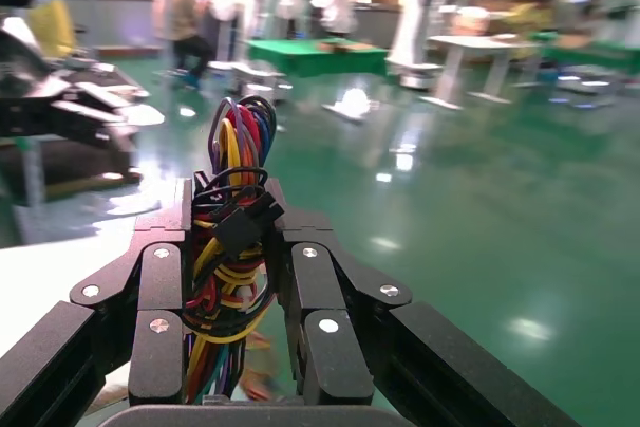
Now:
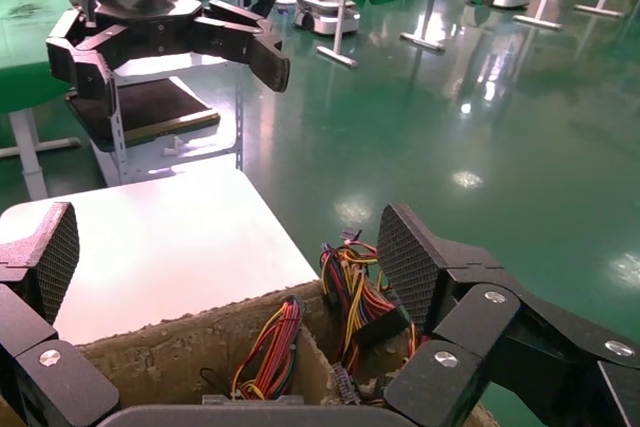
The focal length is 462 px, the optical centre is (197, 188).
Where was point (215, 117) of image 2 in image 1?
[136, 176]
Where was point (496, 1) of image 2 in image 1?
[408, 83]
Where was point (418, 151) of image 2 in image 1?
[338, 216]
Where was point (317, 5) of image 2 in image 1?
[249, 74]
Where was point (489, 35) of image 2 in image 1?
[403, 112]
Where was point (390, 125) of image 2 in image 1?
[313, 190]
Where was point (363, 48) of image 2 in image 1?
[291, 115]
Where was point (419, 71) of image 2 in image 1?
[341, 140]
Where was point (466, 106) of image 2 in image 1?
[383, 175]
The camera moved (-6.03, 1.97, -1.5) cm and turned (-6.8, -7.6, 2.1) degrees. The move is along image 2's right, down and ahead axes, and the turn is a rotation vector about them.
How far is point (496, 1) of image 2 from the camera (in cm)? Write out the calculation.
Match in image 1: (408, 83)
Lens distortion: small
With the camera's turn undone = (408, 83) rotated by (6.8, 7.6, -2.1) degrees = (492, 3)
Disparity in x = 492 - 496 = -4 px, too small to triangulate
Depth by eye ~ 457.9 cm
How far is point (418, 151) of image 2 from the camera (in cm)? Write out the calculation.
Match in image 1: (338, 216)
Lens distortion: small
With the camera's turn undone = (338, 216) rotated by (6.8, 7.6, -2.1) degrees = (408, 154)
Disparity in x = 408 - 418 = -10 px
Pixels from centre = 408 - 197 = 211 px
Depth = (focal length * move right - pixels from centre * move ahead) / disparity = (462 * (-6.03) - 211 * (-1.5)) / (-10) = (-2785.86 - (-316.5)) / (-10) = -2469.36 / (-10) = 246.9 cm
